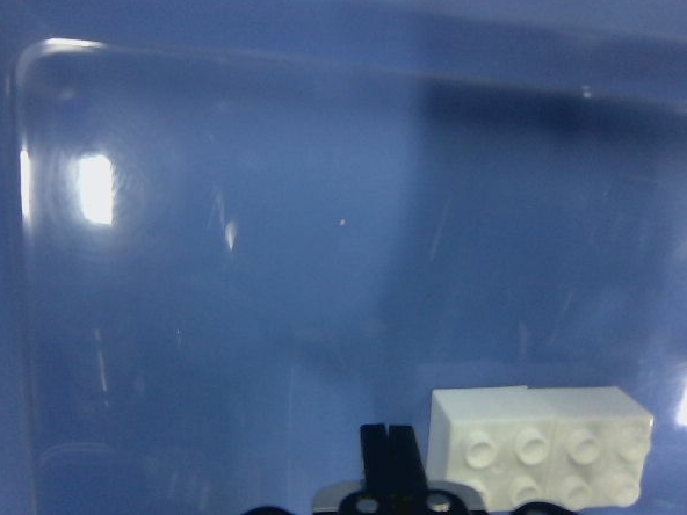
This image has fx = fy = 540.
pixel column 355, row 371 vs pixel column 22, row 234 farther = Pixel column 355, row 371.
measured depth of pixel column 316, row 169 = 150 millimeters.
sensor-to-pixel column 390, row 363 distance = 168 millimeters.
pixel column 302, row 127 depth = 147 millimeters.
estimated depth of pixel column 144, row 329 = 155 millimeters.
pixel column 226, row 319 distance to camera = 157 millimeters.
